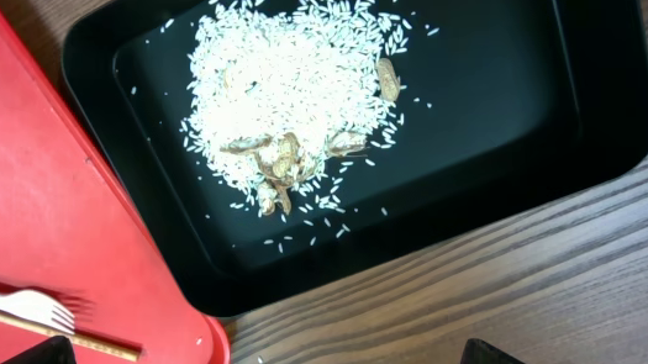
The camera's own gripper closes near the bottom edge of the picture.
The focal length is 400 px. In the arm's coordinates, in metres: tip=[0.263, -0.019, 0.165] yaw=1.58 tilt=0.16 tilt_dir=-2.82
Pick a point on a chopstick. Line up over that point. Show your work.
Chopstick: pixel (106, 346)
Spot straight below the gripper: (280, 193)
Offset right in the image ≈ -0.132 m
Offset up in the image ≈ -0.126 m
Image right, in the arm's axes = (cos(yaw), sin(yaw)) = (cos(1.58), sin(1.58)) = (-0.009, 1.000)
Image up, in the arm's axes = (-sin(yaw), cos(yaw)) = (-1.000, -0.009)
Move = offset right × image right + offset up × image up = -0.132 × (-0.009, 1.000) + (-0.126) × (-1.000, -0.009) = (0.127, -0.131) m
New position = tip + move = (0.263, -0.019) + (0.127, -0.131) = (0.390, -0.150) m
Distance to move = √(0.127² + (-0.131)²) = 0.182 m
Lined up before moving (within 0.02 m)? 0.182 ≥ 0.02, so no
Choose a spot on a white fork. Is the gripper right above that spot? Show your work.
White fork: pixel (27, 304)
Spot straight below the gripper: (280, 193)
Offset right in the image ≈ -0.187 m
Offset up in the image ≈ -0.090 m
Image right, in the arm's axes = (cos(yaw), sin(yaw)) = (cos(1.58), sin(1.58)) = (-0.009, 1.000)
Image up, in the arm's axes = (-sin(yaw), cos(yaw)) = (-1.000, -0.009)
Move = offset right × image right + offset up × image up = -0.187 × (-0.009, 1.000) + (-0.090) × (-1.000, -0.009) = (0.092, -0.186) m
New position = tip + move = (0.263, -0.019) + (0.092, -0.186) = (0.355, -0.205) m
Distance to move = √(0.092² + (-0.186)²) = 0.208 m
Lined up (within 0.02 m)? 0.208 ≥ 0.02, so no
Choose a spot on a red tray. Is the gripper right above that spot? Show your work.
Red tray: pixel (36, 225)
Spot straight below the gripper: (280, 193)
Offset right in the image ≈ -0.173 m
Offset up in the image ≈ -0.029 m
Image right, in the arm's axes = (cos(yaw), sin(yaw)) = (cos(1.58), sin(1.58)) = (-0.009, 1.000)
Image up, in the arm's axes = (-sin(yaw), cos(yaw)) = (-1.000, -0.009)
Move = offset right × image right + offset up × image up = -0.173 × (-0.009, 1.000) + (-0.029) × (-1.000, -0.009) = (0.031, -0.173) m
New position = tip + move = (0.263, -0.019) + (0.031, -0.173) = (0.294, -0.192) m
Distance to move = √(0.031² + (-0.173)²) = 0.176 m
Lined up (within 0.02 m)? 0.176 ≥ 0.02, so no
